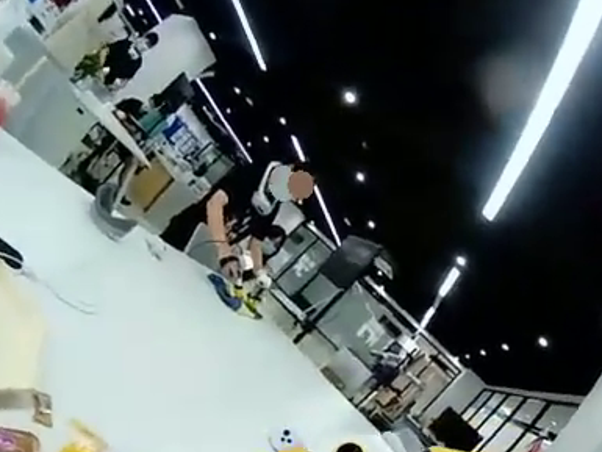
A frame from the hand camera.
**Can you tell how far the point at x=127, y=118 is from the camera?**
I'd estimate 334.5 cm.

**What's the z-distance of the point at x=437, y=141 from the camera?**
309.1 cm.

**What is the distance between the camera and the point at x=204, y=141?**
The point at x=204, y=141 sits about 586.0 cm away.

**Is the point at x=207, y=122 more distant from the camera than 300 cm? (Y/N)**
Y

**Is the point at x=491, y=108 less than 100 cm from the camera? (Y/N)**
N

